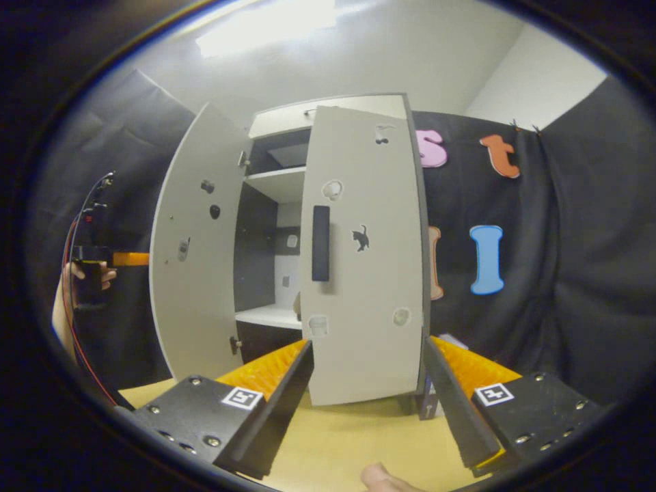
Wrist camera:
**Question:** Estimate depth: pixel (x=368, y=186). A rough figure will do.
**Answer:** Roughly 43 cm from the viewpoint.

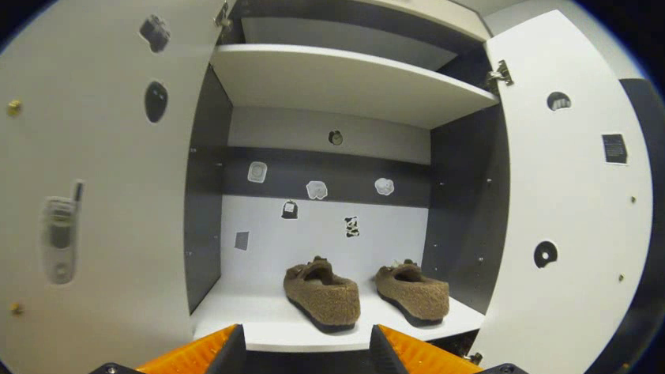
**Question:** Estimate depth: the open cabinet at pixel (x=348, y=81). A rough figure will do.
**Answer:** Roughly 40 cm from the viewpoint.

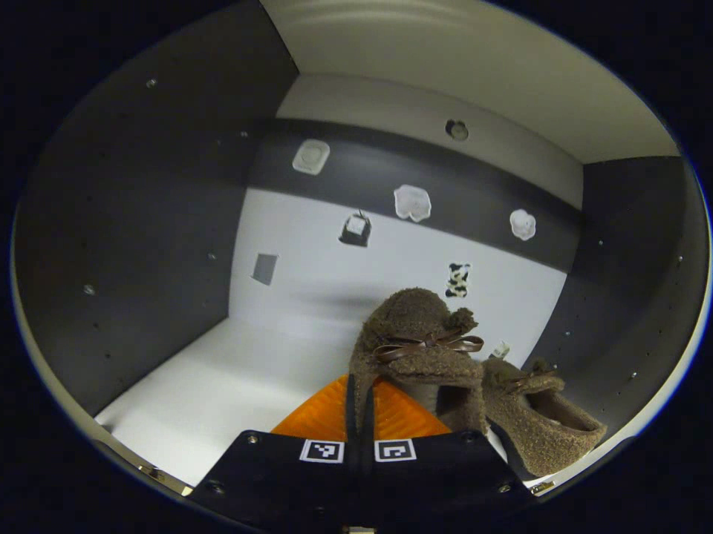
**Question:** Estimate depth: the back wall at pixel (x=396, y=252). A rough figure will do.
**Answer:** Roughly 27 cm from the viewpoint.

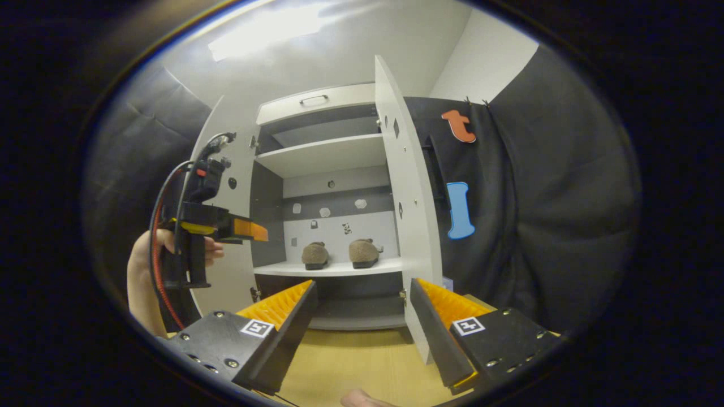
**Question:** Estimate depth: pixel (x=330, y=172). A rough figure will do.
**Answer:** Roughly 82 cm from the viewpoint.

